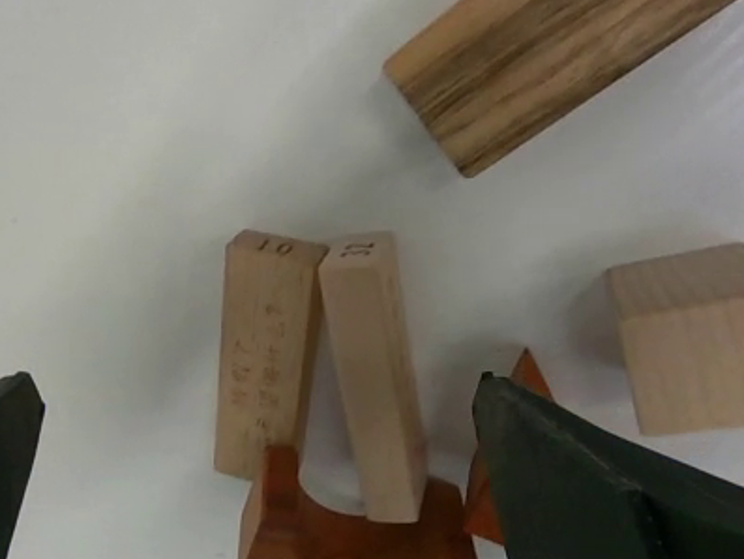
Operator: With the camera turning leftward, would whatever is at the centre of the current view leave the shot earlier or later than the large tan brick @ 570,8?
Robot: later
Operator: Someone directly behind the camera, looking where it looks, wants to face the large tan brick @ 570,8. Should they turn right or left?
Robot: right
